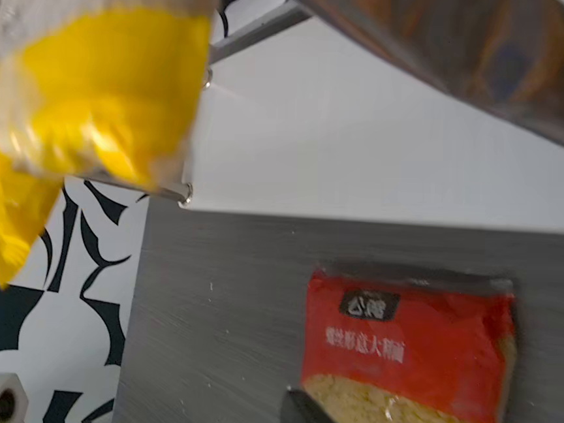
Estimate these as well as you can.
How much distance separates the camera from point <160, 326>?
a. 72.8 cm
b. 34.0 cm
a
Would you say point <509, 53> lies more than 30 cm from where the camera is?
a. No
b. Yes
a
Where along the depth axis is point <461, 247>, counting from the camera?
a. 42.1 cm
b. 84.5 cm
a
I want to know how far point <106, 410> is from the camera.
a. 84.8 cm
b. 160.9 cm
a
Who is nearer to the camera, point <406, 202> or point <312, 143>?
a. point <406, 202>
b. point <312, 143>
a
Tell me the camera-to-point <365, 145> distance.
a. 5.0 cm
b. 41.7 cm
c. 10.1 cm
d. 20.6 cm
b
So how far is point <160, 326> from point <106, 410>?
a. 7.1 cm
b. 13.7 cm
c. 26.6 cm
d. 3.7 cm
c
